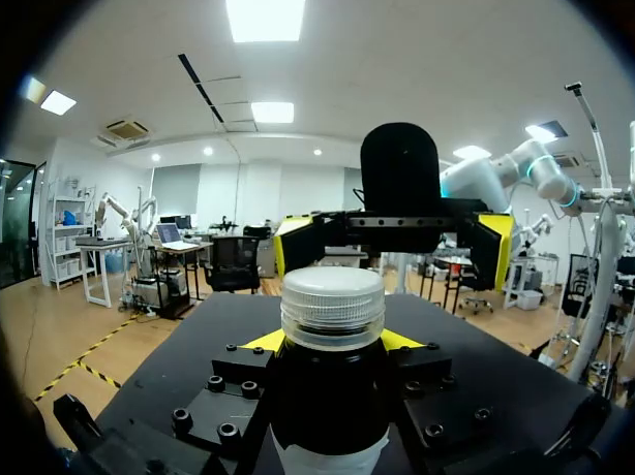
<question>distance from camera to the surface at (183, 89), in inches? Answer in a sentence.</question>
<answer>The depth of the surface at (183, 89) is 60.1 inches.</answer>
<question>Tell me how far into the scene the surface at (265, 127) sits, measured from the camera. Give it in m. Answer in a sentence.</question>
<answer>The surface at (265, 127) is at a depth of 2.634 metres.</answer>
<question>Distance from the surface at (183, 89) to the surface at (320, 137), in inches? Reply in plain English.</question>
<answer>Straight-line distance, the surface at (320, 137) to the surface at (183, 89): 76.4 inches.</answer>
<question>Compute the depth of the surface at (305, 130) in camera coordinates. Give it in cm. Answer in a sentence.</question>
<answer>From where the picture was taken, the surface at (305, 130) is about 274.8 centimetres away.</answer>
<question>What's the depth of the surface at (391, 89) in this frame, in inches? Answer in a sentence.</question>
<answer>In this image, the depth of the surface at (391, 89) is roughly 67.0 inches.</answer>
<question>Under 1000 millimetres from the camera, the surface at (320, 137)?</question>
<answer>no</answer>
